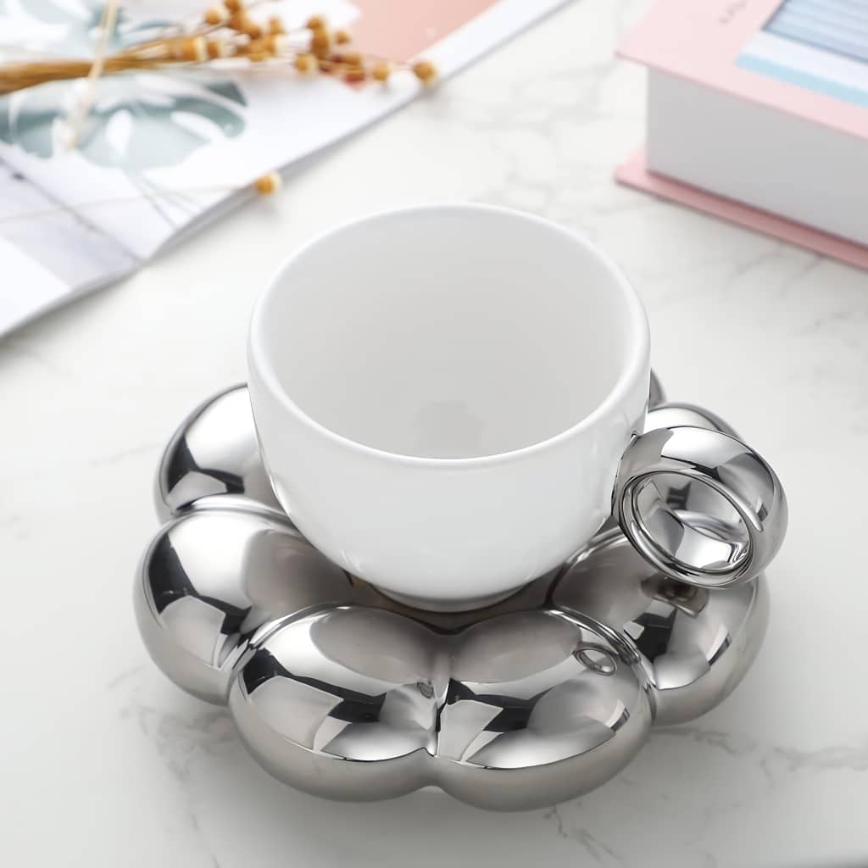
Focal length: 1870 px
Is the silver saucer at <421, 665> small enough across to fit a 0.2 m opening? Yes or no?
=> yes
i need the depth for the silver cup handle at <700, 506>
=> about 0.403 m
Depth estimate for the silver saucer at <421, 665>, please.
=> about 0.394 m
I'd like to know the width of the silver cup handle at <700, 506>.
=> about 0.038 m
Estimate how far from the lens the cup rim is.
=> about 0.365 m
